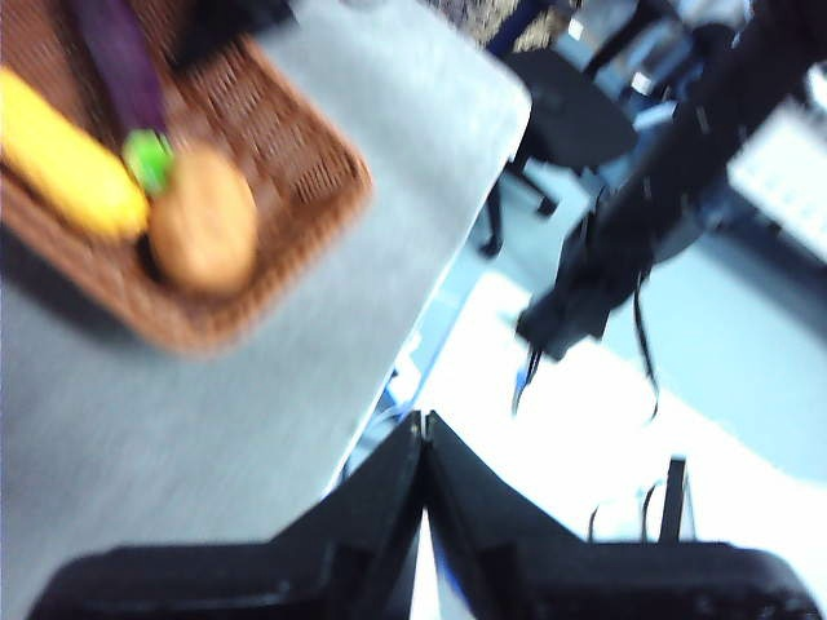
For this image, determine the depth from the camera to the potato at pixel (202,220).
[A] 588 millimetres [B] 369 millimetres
B
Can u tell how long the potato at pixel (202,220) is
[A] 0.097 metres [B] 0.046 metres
A
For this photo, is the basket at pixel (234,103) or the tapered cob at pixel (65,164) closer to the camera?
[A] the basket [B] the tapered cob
B
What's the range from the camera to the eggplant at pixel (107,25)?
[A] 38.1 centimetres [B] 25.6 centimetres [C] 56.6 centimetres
A
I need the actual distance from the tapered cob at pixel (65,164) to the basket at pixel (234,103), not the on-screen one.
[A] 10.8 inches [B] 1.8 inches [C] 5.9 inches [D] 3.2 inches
C
